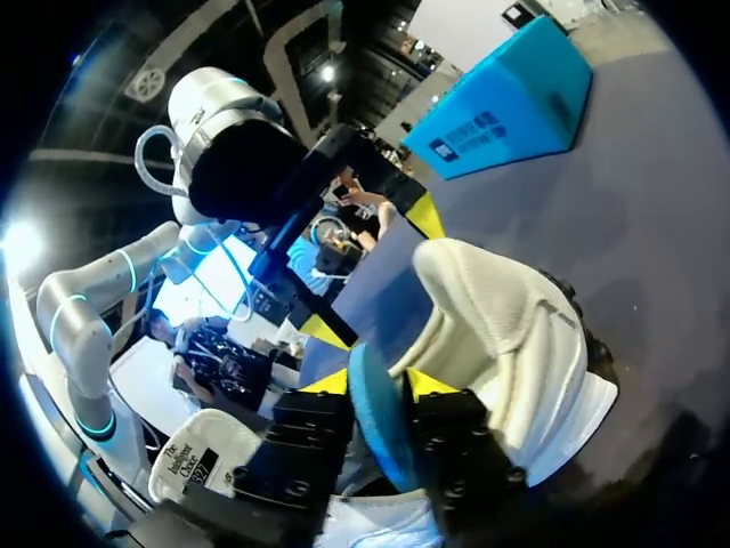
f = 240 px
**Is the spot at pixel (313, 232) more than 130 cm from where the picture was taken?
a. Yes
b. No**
a. Yes

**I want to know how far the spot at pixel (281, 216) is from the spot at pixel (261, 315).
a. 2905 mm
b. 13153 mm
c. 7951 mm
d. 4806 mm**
d. 4806 mm

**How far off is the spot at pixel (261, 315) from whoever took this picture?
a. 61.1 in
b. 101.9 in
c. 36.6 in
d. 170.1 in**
d. 170.1 in

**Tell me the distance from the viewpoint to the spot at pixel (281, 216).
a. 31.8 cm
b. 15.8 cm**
b. 15.8 cm

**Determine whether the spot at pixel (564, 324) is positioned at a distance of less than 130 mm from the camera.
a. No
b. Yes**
b. Yes

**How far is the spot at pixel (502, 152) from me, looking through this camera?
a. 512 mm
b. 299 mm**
b. 299 mm

